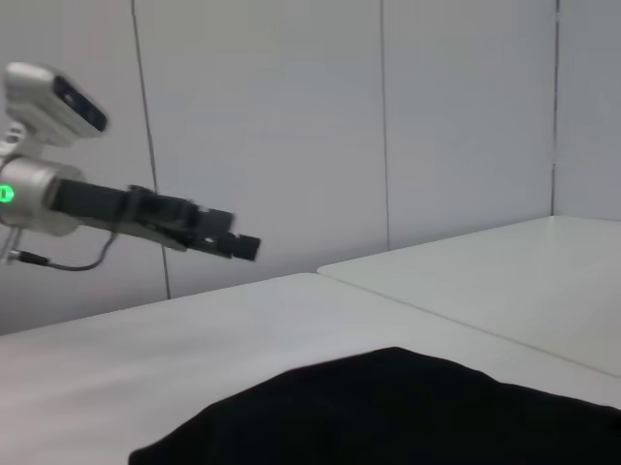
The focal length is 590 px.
checking depth order, the surface at (379, 304) or the surface at (592, 69) nearer the camera?
The surface at (379, 304).

checking depth order, the surface at (296, 233) or the surface at (522, 114) nearer the camera?
The surface at (296, 233).

checking depth order, the surface at (277, 242) or the surface at (250, 305) nearer the camera?
The surface at (250, 305).

Estimate the true distance between the surface at (522, 114) and the surface at (592, 69). Report lengths in inches.
Around 5.5 inches.

quick q: the surface at (555, 179) under 80 inches from the cam? (yes/no)
Yes.

